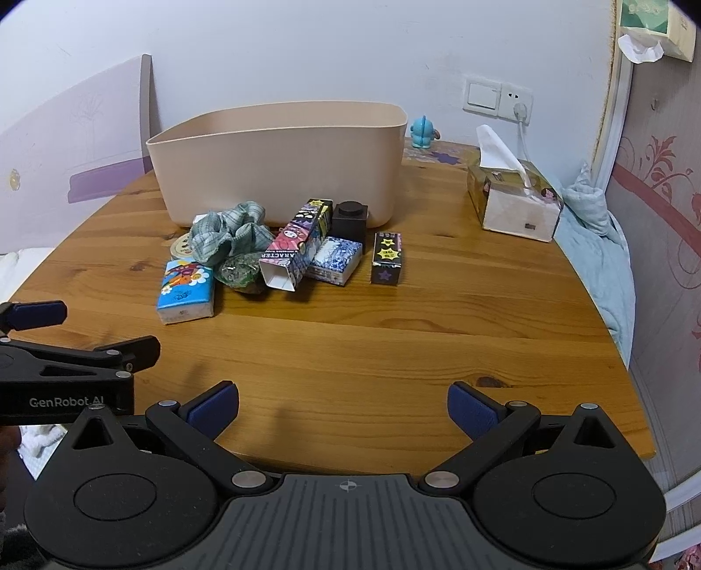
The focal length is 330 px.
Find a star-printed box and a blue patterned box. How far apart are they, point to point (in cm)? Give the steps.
Star-printed box: at (385, 270), depth ≈ 26.6 cm
Blue patterned box: at (337, 258), depth ≈ 26.8 cm
Difference in the image plane ≈ 4.1 cm
Depth difference = 26.8 − 26.6 = 0.2 cm
Straight-line distance = √(difference in the image plane² + depth difference²) = √(4.1² + 0.2²) = 4.1 cm
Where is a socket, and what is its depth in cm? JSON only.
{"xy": [512, 94], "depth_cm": 56.6}
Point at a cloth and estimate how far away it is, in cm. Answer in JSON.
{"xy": [217, 226], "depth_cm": 27.9}
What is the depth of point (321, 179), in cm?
29.6
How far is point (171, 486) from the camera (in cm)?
5.0
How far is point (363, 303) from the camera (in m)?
0.261
